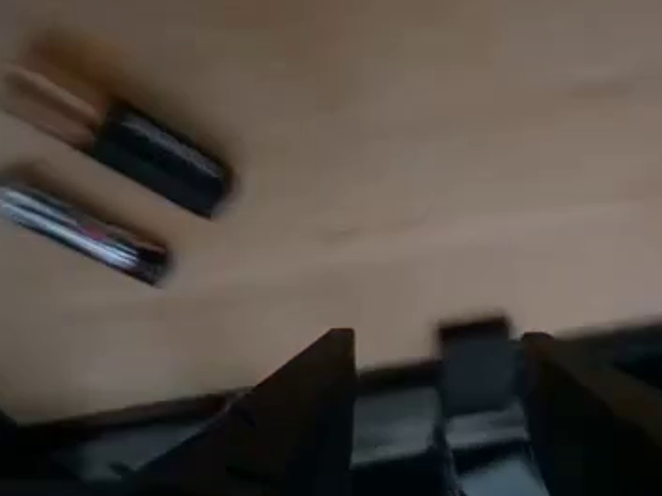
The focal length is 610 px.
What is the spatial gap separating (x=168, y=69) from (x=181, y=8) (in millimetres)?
14

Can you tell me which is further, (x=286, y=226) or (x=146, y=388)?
(x=146, y=388)

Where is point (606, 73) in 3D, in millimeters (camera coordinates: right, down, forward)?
(65, -41, 137)

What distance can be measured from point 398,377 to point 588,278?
0.256 ft

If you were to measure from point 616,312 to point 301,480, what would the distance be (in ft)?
0.588

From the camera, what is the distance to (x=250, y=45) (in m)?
0.128

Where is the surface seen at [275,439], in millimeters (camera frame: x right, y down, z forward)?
(-6, 21, 66)

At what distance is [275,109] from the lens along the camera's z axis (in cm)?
14.1

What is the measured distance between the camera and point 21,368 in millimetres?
212

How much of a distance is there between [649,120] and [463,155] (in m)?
0.048

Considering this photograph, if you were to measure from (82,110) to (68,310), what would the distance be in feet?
0.269

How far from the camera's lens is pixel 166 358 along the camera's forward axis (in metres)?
0.214

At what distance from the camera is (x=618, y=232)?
180 mm

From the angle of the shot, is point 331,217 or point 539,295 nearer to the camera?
point 331,217

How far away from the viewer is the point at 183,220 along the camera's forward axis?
0.165m

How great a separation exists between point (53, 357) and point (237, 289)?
0.233ft

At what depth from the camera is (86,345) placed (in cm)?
20.5

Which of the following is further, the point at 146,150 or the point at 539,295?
the point at 539,295

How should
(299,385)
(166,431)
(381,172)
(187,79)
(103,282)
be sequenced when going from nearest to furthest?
1. (299,385)
2. (187,79)
3. (381,172)
4. (103,282)
5. (166,431)

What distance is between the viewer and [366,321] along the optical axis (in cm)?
20.6

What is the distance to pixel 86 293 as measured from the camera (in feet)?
0.609

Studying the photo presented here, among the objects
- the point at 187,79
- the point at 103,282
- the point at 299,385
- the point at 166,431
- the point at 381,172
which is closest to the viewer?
the point at 299,385

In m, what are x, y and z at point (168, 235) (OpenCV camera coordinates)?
(-0.044, -0.003, 0.169)
